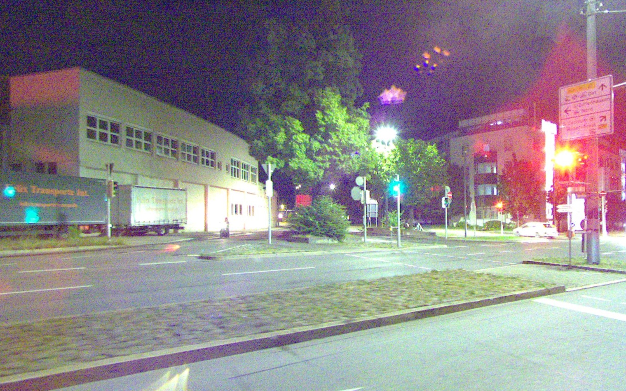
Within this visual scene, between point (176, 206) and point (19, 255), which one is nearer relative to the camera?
point (19, 255)

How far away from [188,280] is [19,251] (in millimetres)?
10921

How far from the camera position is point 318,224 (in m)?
25.3

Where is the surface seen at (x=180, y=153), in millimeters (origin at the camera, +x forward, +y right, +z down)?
(39768, -13053, -3977)

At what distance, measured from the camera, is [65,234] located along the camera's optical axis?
811 inches

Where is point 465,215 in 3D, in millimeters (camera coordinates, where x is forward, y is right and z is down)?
(72982, 27266, 3518)

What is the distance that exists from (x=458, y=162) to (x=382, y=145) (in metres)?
31.2

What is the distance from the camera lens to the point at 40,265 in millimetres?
11038

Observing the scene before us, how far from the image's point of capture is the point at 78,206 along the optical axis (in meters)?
25.1

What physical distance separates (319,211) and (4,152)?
24.6 m

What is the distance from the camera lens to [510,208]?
63.8m

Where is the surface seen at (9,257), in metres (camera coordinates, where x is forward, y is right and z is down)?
(13.08, -10.00, 1.96)

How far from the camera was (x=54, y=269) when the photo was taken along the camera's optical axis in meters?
10.5

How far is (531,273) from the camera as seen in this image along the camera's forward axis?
10.6 meters

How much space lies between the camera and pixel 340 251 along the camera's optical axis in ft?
55.2

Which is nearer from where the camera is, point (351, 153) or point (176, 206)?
point (351, 153)

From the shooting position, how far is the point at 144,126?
3490 centimetres

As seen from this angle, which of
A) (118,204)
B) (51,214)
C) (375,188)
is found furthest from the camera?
(375,188)

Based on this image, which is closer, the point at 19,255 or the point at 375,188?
the point at 19,255

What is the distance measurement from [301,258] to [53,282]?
759 centimetres

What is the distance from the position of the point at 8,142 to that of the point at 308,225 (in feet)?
78.8

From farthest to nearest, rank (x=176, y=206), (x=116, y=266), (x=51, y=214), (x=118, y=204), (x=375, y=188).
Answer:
(x=375, y=188)
(x=176, y=206)
(x=118, y=204)
(x=51, y=214)
(x=116, y=266)

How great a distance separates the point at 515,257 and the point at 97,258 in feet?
48.0
